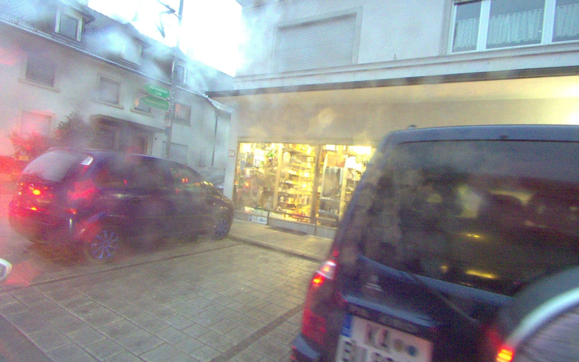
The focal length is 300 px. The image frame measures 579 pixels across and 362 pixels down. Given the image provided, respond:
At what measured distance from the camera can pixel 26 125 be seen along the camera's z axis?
1424 cm

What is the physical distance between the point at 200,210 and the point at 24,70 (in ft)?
47.5

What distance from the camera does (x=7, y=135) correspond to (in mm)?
13611

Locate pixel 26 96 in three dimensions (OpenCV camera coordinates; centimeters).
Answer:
(-1244, -421, 1399)

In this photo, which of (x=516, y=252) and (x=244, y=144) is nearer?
(x=516, y=252)

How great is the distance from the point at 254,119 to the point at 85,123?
39.3 feet

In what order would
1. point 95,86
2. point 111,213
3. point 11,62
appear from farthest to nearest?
1. point 95,86
2. point 11,62
3. point 111,213

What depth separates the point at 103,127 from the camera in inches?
663

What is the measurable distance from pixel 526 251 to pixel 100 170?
4.77 metres

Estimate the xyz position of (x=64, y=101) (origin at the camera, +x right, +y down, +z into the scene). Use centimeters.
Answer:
(-1157, -431, 1522)

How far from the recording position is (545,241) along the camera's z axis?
1709 millimetres

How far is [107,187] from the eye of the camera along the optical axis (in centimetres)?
419

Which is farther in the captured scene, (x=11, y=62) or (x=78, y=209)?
(x=11, y=62)

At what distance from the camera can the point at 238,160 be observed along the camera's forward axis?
9714mm

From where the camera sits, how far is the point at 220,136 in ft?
71.8

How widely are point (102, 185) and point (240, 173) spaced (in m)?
5.76

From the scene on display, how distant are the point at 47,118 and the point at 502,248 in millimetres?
19093

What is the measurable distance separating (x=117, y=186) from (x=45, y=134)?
1454 centimetres

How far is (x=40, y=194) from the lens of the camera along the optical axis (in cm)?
391

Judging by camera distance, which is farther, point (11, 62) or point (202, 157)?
point (202, 157)

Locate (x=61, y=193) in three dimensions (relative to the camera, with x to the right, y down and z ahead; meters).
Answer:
(-2.96, 0.05, 3.84)

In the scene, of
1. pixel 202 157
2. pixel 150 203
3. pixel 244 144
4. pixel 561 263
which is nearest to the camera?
pixel 561 263

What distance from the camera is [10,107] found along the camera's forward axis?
44.6ft
